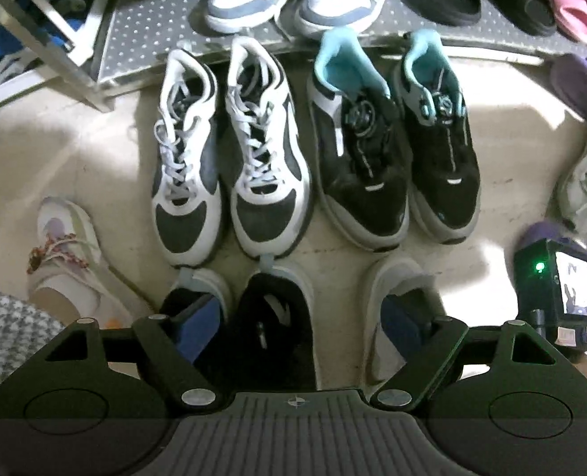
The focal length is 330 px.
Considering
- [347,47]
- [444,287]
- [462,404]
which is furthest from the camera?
[444,287]

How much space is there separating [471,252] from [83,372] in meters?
0.42

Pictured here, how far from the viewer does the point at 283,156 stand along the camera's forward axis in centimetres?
34.8

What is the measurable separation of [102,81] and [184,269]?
0.31 meters

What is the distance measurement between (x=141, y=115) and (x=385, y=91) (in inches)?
13.73

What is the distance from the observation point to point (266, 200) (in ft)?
1.13

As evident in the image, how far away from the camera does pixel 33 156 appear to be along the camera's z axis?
0.44 m

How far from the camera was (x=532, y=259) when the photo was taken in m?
0.34

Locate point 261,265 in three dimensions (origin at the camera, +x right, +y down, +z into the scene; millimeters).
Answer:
(-33, 29, 346)

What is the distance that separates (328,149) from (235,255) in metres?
0.17

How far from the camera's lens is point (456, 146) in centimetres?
33.3

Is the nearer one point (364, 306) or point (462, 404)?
point (462, 404)

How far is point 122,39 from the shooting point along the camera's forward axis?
1.299 feet

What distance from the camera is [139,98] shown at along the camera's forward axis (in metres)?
0.44

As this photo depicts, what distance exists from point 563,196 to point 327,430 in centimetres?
50.4

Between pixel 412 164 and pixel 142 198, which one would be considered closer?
pixel 412 164

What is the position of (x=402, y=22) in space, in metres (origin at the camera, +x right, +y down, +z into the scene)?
(0.152, -0.301, 0.375)

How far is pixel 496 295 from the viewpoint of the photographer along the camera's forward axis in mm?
375

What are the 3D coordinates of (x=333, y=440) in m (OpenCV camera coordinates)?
(0.007, 0.036, 0.050)

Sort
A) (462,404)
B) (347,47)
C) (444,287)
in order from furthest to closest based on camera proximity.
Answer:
(444,287)
(347,47)
(462,404)

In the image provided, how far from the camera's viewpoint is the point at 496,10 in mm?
372

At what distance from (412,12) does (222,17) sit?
0.886 ft
